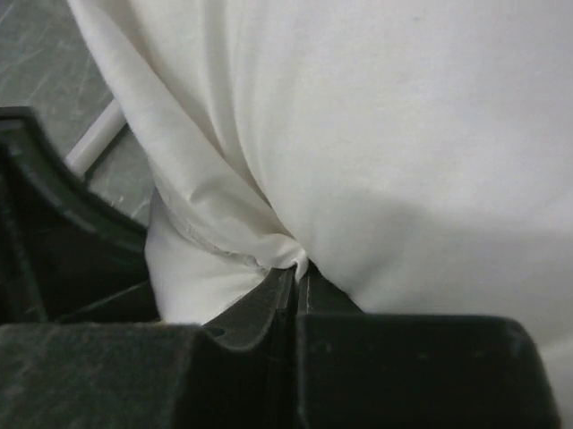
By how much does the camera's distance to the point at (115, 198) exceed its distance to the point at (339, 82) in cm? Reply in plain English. 34.5 centimetres, approximately.
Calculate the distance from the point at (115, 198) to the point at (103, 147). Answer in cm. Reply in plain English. The distance is about 6.2 centimetres.
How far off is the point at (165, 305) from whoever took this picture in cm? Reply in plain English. The depth is 17.1 centimetres.
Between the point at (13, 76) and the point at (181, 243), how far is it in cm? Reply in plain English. Somewhere around 53.7 centimetres.
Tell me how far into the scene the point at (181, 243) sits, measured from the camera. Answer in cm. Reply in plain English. It's about 16.1 centimetres away.
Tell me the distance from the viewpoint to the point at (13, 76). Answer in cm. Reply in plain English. That's 54.5 centimetres.
